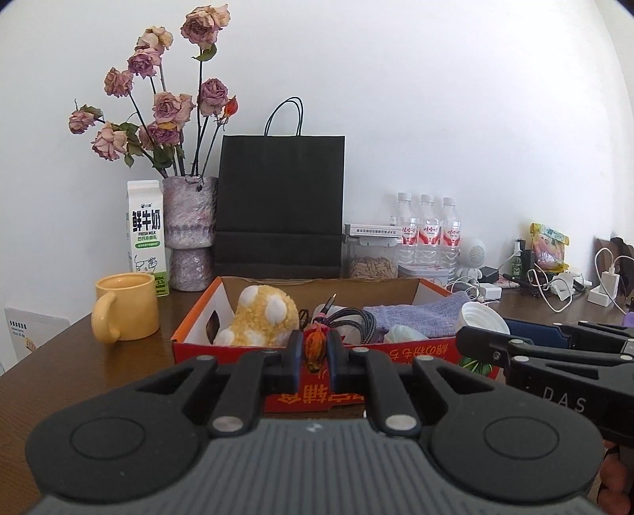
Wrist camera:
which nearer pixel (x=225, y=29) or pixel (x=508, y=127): pixel (x=225, y=29)
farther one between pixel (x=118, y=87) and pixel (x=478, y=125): pixel (x=478, y=125)
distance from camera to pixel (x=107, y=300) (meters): 0.306
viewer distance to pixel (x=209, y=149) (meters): 0.617
